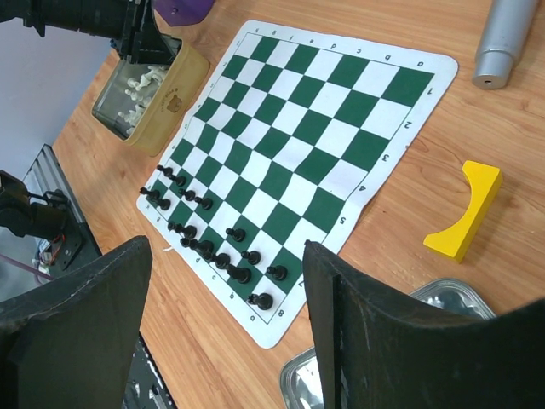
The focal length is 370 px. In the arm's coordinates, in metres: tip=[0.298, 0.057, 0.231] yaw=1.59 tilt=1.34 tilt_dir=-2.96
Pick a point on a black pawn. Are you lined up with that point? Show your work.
Black pawn: pixel (262, 300)
Going straight down, the gripper lands at: (379, 307)
Gap right in the image ~ -0.114 m
Gap up in the image ~ 0.016 m
Image right, in the arm's axes = (cos(yaw), sin(yaw)) = (cos(1.59), sin(1.59)) = (-0.019, 1.000)
Image up, in the arm's axes = (-sin(yaw), cos(yaw)) = (-1.000, -0.019)
Move = gap right * image right + gap up * image up = -0.114 * (-0.019, 1.000) + 0.016 * (-1.000, -0.019) = (-0.014, -0.114) m
New position = tip + move = (0.298, 0.057) + (-0.014, -0.114) = (0.284, -0.057) m
Length of the move = sqrt((-0.014)**2 + (-0.114)**2) = 0.115 m
Lined up (within 0.02 m)? 0.115 >= 0.02, so no
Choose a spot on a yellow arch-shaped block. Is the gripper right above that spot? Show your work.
Yellow arch-shaped block: pixel (450, 242)
Going straight down, the gripper lands at: (379, 307)
Gap right in the image ~ 0.067 m
Gap up in the image ~ 0.040 m
Image right, in the arm's axes = (cos(yaw), sin(yaw)) = (cos(1.59), sin(1.59)) = (-0.019, 1.000)
Image up, in the arm's axes = (-sin(yaw), cos(yaw)) = (-1.000, -0.019)
Move = gap right * image right + gap up * image up = 0.067 * (-0.019, 1.000) + 0.040 * (-1.000, -0.019) = (-0.041, 0.066) m
New position = tip + move = (0.298, 0.057) + (-0.041, 0.066) = (0.257, 0.123) m
Length of the move = sqrt((-0.041)**2 + 0.066**2) = 0.078 m
Lined up (within 0.02 m)? 0.078 >= 0.02, so no
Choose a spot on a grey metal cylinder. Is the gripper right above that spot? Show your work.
Grey metal cylinder: pixel (515, 25)
Going straight down, the gripper lands at: (379, 307)
Gap right in the image ~ 0.149 m
Gap up in the image ~ 0.204 m
Image right, in the arm's axes = (cos(yaw), sin(yaw)) = (cos(1.59), sin(1.59)) = (-0.019, 1.000)
Image up, in the arm's axes = (-sin(yaw), cos(yaw)) = (-1.000, -0.019)
Move = gap right * image right + gap up * image up = 0.149 * (-0.019, 1.000) + 0.204 * (-1.000, -0.019) = (-0.207, 0.145) m
New position = tip + move = (0.298, 0.057) + (-0.207, 0.145) = (0.091, 0.202) m
Length of the move = sqrt((-0.207)**2 + 0.145**2) = 0.253 m
Lined up (within 0.02 m)? 0.253 >= 0.02, so no
